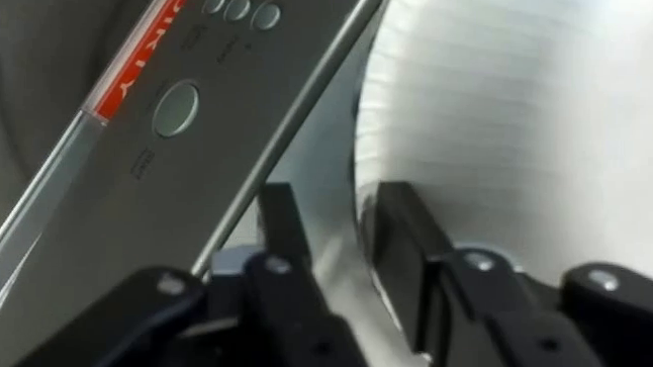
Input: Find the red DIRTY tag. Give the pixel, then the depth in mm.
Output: (145, 47), 303 mm
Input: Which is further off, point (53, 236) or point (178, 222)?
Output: point (53, 236)
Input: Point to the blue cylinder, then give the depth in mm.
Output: no blue cylinder visible
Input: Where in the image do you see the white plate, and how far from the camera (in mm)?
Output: (586, 71), 165 mm
